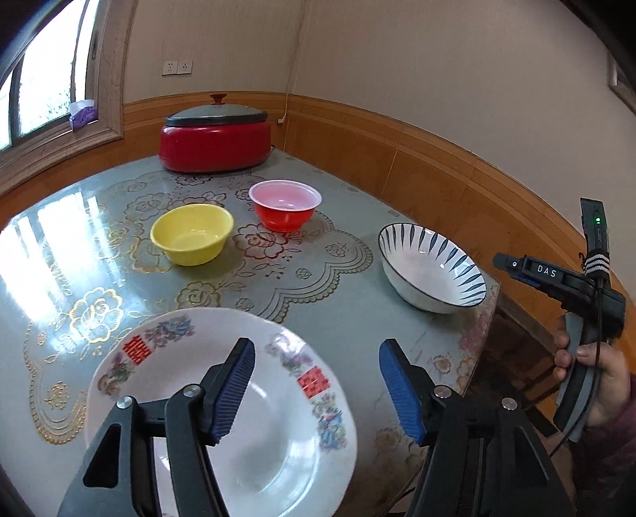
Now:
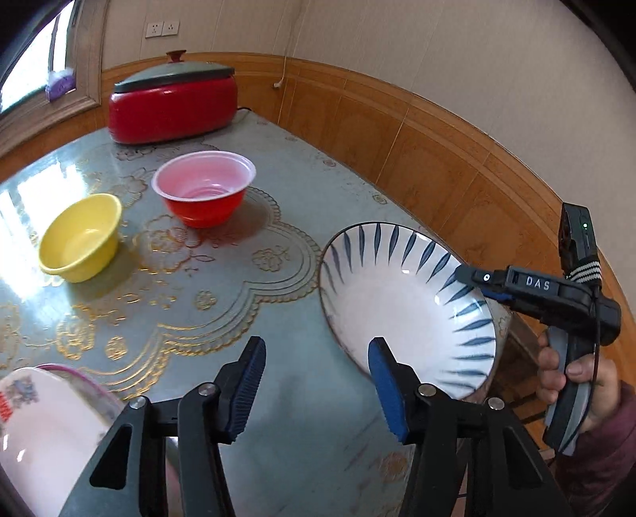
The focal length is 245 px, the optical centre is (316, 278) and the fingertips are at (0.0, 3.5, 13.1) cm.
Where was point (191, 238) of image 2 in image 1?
[279, 238]
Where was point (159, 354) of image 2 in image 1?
[281, 304]
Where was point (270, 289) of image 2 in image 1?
[342, 266]
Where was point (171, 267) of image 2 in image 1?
[272, 256]
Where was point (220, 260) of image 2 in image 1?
[304, 251]
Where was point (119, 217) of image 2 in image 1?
[232, 219]
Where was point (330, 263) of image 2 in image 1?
[382, 246]
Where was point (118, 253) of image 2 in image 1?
[224, 247]
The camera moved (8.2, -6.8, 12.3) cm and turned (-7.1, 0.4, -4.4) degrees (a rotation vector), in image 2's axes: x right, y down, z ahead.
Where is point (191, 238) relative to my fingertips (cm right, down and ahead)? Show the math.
In image 1: (279, 238)
Lens distortion: too large to triangulate
Estimated depth ≈ 24.0 cm
Right of the camera ≈ -13.6 cm
Down from the camera ≈ -4.4 cm
Offset = (right, down, depth) - fingertips = (-13.6, -4.4, 24.0) - (0.0, 3.5, 13.1) = (-13.6, -7.9, 10.9) cm
Is that point where the fingertips would close? no
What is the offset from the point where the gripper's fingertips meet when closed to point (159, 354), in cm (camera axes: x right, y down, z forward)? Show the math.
In image 1: (281, 304)
Lens distortion: too large to triangulate
Estimated depth ≈ 16.0 cm
Right of the camera ≈ -12.5 cm
Down from the camera ≈ 6.1 cm
Offset = (right, down, depth) - fingertips = (-12.5, 6.1, 16.0) - (0.0, 3.5, 13.1) = (-12.5, 2.6, 2.9) cm
Is that point where the fingertips would close? no
